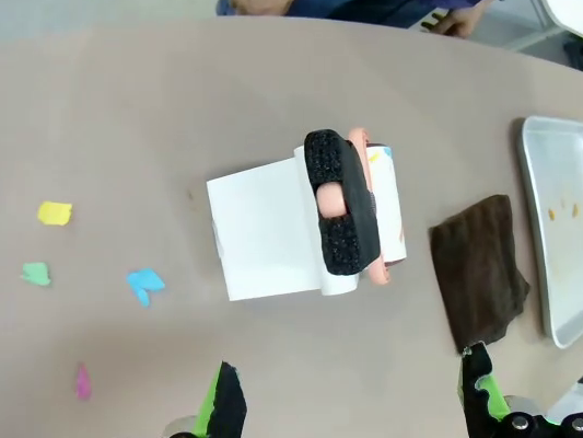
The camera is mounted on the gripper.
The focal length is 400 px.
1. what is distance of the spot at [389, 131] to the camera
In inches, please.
16.4
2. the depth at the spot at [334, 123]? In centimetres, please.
38.8
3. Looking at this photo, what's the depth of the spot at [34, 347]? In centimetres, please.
25.9
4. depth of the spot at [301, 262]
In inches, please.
11.6
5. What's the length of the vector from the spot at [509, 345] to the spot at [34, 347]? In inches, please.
21.6
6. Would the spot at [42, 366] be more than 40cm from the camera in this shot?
No.
